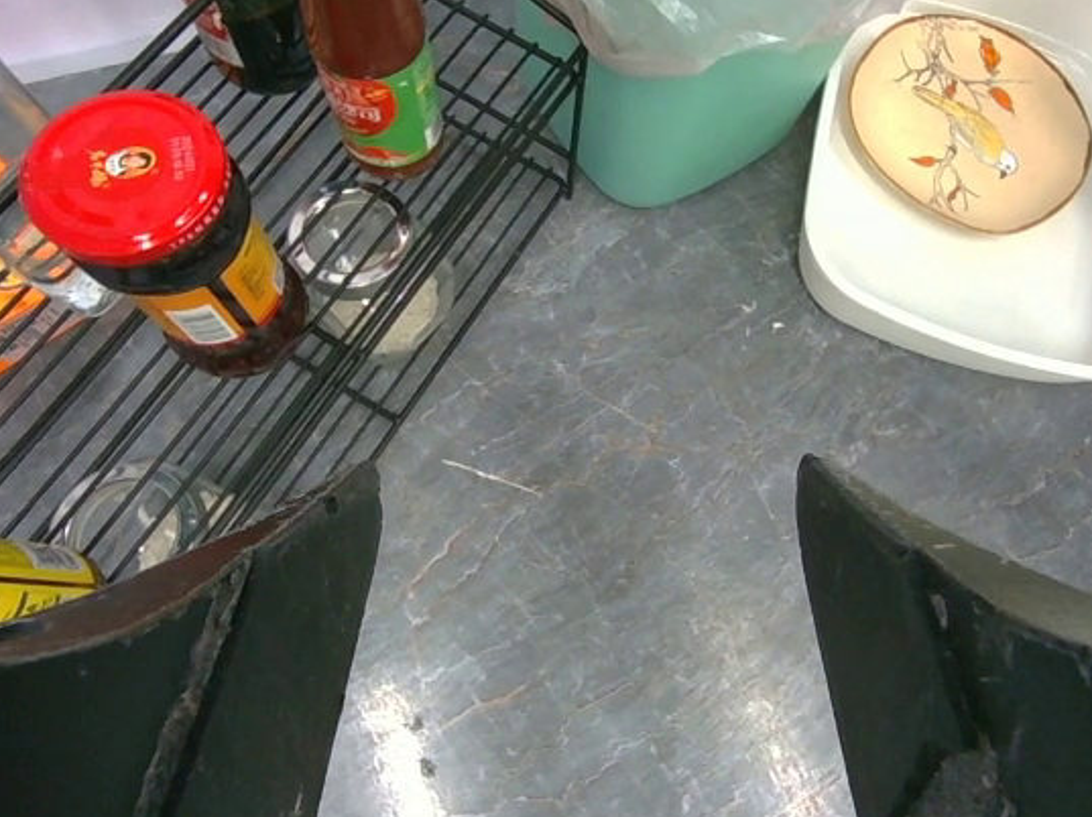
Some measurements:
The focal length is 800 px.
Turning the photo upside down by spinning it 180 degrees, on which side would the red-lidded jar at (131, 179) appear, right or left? Right.
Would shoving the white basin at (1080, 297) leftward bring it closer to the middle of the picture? Yes.
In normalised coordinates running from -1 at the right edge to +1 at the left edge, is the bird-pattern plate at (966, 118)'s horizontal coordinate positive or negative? Negative.
